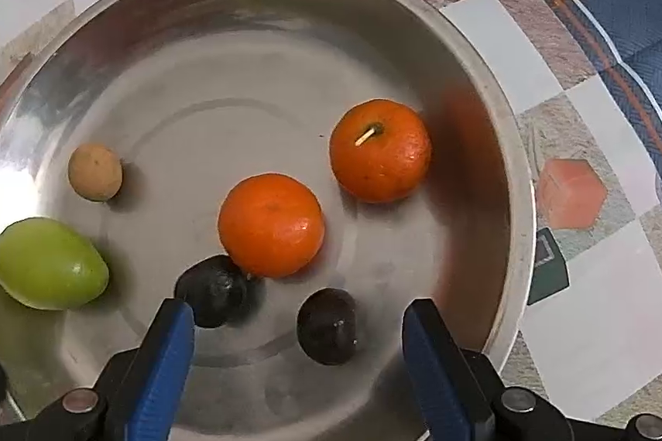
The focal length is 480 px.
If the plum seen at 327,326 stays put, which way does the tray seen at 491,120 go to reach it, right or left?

Left

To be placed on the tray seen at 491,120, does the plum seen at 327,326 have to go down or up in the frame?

Up

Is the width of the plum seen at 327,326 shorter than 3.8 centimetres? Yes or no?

Yes

